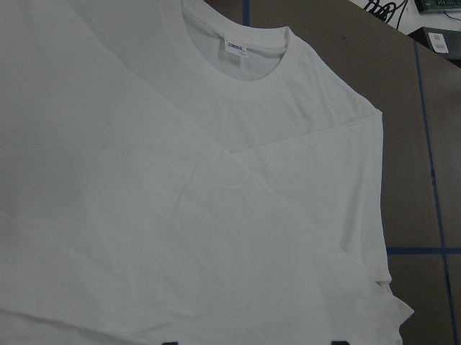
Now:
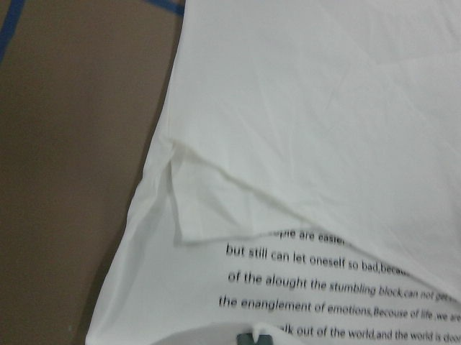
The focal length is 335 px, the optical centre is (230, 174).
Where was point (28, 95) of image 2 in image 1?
out of view
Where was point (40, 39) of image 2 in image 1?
out of view
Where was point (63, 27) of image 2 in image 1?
out of view
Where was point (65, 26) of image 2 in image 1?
out of view
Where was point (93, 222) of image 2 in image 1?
out of view
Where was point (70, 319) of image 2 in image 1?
out of view
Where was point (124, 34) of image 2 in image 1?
out of view
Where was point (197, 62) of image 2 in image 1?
out of view
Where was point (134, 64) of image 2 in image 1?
out of view
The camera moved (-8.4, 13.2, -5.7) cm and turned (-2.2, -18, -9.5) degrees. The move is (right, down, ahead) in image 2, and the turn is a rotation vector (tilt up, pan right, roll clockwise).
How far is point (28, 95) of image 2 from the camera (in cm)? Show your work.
In image 1: out of view, so can't triangulate
Depth by eye ≈ 27.6 cm
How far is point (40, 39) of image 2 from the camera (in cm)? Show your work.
In image 1: out of view, so can't triangulate
Depth by eye ≈ 28.3 cm
